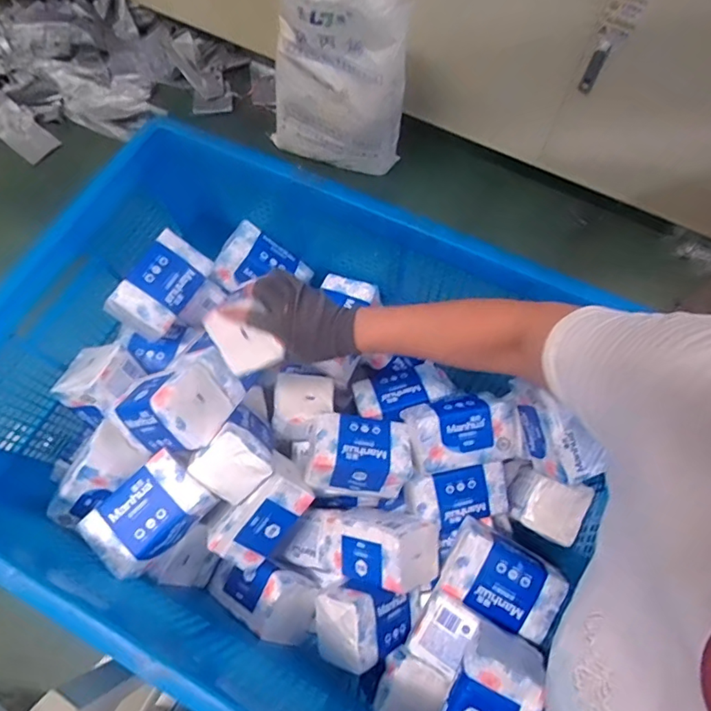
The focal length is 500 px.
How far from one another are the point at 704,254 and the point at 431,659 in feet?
5.421

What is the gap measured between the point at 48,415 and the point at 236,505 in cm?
32.0

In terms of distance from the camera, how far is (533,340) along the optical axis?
46.8cm

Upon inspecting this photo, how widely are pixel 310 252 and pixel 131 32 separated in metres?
2.026

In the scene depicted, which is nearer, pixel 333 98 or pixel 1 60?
pixel 333 98

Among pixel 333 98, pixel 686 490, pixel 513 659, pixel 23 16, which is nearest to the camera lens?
pixel 686 490

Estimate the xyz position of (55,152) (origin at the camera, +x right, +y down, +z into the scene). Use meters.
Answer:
(-1.231, -0.831, 2.064)

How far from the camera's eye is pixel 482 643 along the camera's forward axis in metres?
0.559

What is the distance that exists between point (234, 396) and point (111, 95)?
194.5 centimetres

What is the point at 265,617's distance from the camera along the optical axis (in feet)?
2.236

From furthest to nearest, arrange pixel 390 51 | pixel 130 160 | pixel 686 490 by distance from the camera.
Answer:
pixel 390 51 → pixel 130 160 → pixel 686 490

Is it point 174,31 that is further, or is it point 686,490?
point 174,31

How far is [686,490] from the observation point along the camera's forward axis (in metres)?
0.245

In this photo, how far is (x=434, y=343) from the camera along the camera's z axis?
1.766 feet

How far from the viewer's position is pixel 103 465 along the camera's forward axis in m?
0.666

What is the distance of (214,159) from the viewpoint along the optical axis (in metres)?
0.706

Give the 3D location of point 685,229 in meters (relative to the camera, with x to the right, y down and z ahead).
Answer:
(1.111, -0.425, 1.695)

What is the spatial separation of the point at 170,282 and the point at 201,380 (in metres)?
0.169

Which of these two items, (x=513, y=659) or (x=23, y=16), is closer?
(x=513, y=659)

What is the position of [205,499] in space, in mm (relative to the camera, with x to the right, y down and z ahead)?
(-195, 188, 655)

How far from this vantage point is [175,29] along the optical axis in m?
2.155

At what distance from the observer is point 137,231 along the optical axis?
30.19 inches

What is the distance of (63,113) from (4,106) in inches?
9.90
